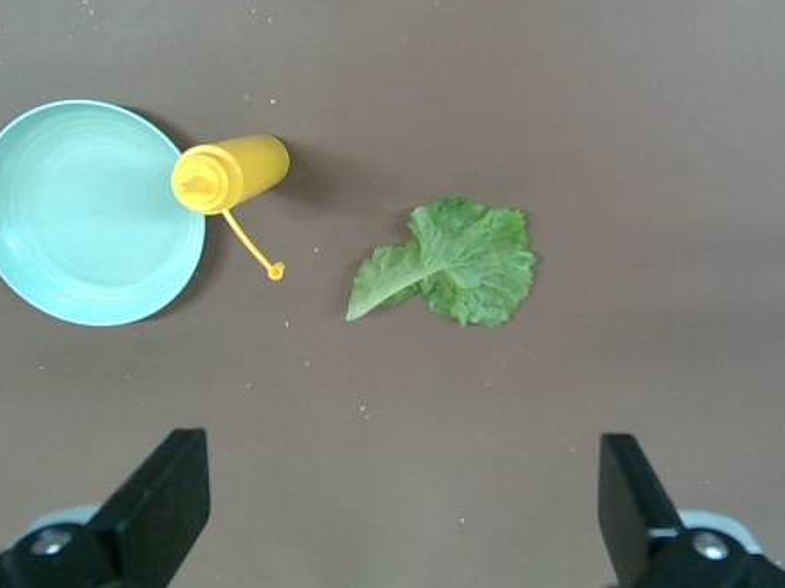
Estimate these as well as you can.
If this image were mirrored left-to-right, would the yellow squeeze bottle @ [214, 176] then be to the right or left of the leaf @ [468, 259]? right
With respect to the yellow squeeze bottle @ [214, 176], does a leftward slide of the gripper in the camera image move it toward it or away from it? toward it
